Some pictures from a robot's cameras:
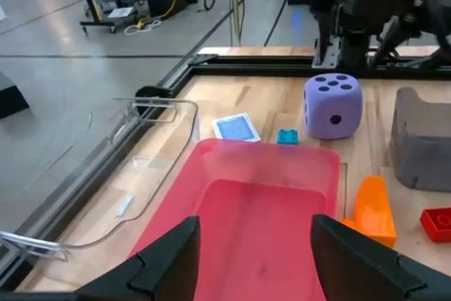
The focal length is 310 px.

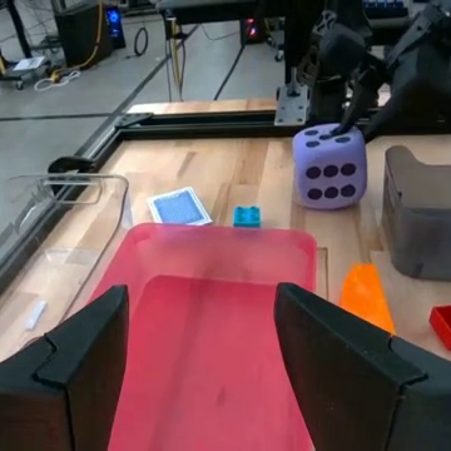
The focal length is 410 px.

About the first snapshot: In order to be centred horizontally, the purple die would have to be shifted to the left.
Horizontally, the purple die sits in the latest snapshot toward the right.
